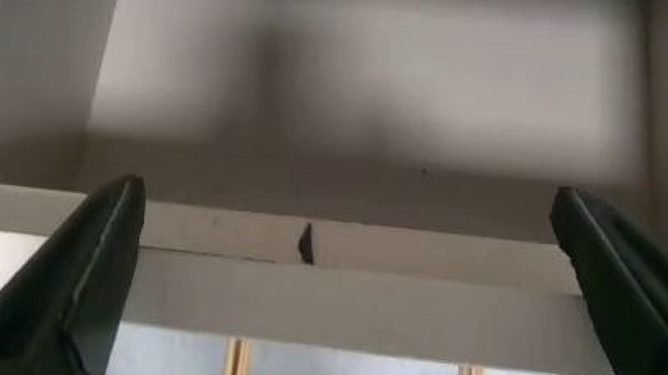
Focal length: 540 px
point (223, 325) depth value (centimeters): 12.9
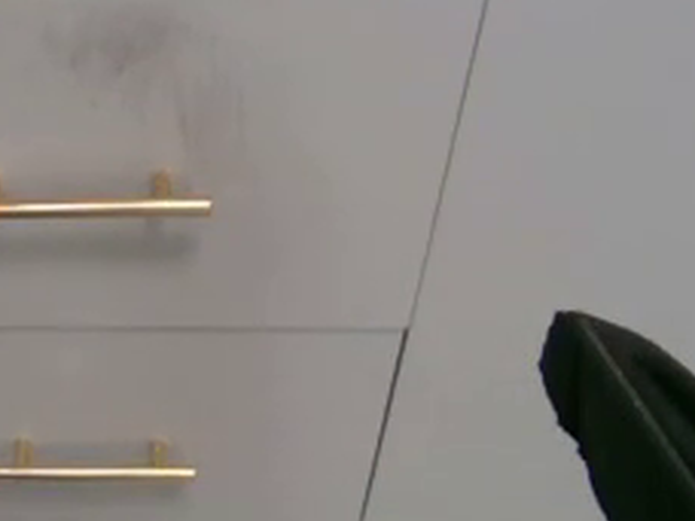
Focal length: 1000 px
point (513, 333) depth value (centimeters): 69.1
